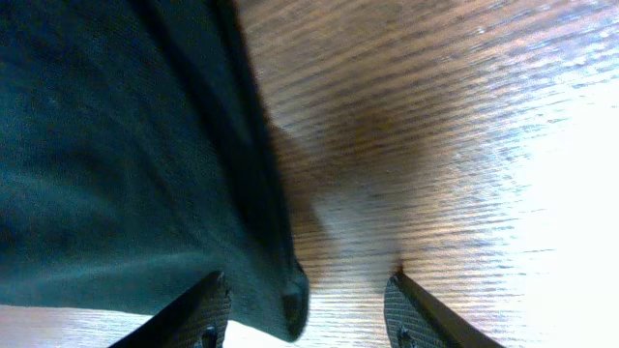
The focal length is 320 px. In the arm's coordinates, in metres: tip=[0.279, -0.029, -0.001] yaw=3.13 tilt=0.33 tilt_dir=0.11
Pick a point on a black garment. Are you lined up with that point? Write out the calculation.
Black garment: pixel (142, 207)
Where the gripper would land: (317, 263)
Error right in the image ~ -0.060 m
Error up in the image ~ 0.014 m
Image right, in the arm's axes = (cos(yaw), sin(yaw)) = (cos(3.13), sin(3.13)) = (-1.000, 0.012)
Image up, in the arm's axes = (-sin(yaw), cos(yaw)) = (-0.012, -1.000)
Move = error right * image right + error up * image up = -0.060 * (-1.000, 0.012) + 0.014 * (-0.012, -1.000) = (0.060, -0.015) m
Goal = tip + move = (0.279, -0.029) + (0.060, -0.015) = (0.339, -0.044) m
Distance to move = sqrt(0.060**2 + (-0.015)**2) = 0.062 m
Lined up (within 0.02 m)? 0.062 >= 0.02, so no
